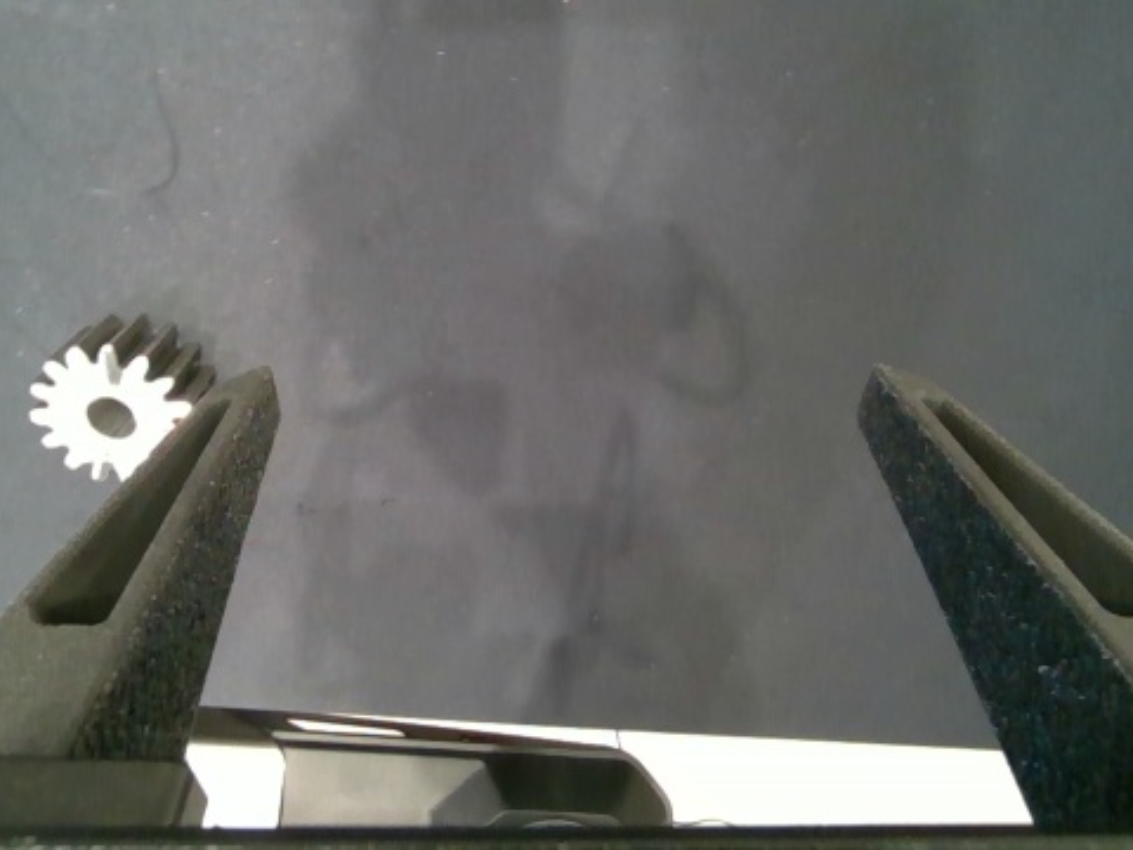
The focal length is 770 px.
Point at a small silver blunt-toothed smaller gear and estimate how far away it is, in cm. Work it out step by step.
Pixel: (123, 381)
Edges: (63, 447), (172, 326)
Span in the image = sqrt((172 - 63)^2 + (447 - 326)^2) = 163 px
Physical span ≈ 5.3 cm
Depth = focal length * physical span / span in the image = 770 * 5.3 / 163 = 25.0 cm
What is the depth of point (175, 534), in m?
0.088
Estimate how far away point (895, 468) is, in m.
0.116
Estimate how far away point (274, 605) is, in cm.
32.5
